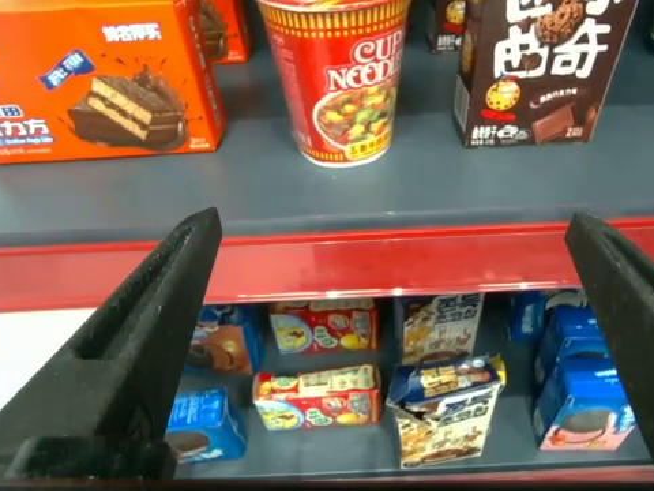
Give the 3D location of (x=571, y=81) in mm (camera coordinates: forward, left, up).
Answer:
(274, -156, 105)

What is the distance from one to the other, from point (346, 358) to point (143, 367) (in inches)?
24.62

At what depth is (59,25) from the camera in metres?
0.276

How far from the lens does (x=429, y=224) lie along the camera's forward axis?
0.861ft

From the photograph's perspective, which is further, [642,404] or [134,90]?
[134,90]

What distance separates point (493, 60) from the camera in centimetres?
26.8

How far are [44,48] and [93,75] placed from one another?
0.095 feet

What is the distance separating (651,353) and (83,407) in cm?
10.3

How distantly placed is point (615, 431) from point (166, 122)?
1.972 ft

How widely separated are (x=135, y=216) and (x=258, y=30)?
0.952 ft

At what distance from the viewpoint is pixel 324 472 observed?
57.1cm

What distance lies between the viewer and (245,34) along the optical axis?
1.478 ft

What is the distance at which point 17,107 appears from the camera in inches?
12.38

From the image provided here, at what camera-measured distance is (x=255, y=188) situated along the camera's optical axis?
11.61 inches

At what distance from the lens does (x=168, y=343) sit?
0.094 m

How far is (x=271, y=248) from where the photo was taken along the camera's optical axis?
0.868ft

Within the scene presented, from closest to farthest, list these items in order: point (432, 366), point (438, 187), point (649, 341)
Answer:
point (649, 341)
point (438, 187)
point (432, 366)

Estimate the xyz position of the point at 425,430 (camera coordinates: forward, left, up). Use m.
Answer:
(0.495, -0.112, -0.209)

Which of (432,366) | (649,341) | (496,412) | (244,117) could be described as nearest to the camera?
(649,341)

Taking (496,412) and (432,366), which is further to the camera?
(496,412)

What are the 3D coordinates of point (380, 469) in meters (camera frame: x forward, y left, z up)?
(0.569, -0.070, -0.290)

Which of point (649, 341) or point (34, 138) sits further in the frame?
point (34, 138)

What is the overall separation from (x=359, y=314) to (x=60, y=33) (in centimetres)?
48.5
